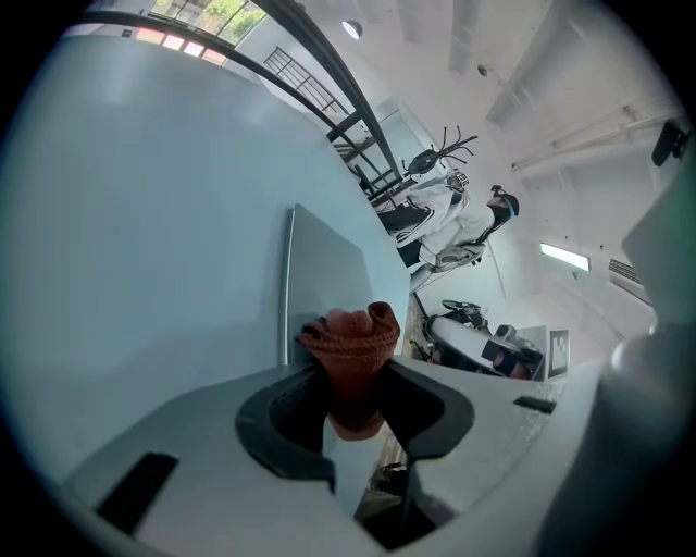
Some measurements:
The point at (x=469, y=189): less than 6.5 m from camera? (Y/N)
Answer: Y
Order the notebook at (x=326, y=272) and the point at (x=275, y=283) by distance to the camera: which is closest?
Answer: point at (x=275, y=283)
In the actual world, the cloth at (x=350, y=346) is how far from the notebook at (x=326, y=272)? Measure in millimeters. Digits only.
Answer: 114
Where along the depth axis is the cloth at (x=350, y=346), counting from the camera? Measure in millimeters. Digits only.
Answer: 83
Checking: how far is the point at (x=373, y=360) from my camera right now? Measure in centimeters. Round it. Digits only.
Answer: 9
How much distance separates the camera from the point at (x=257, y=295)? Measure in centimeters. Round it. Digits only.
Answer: 11
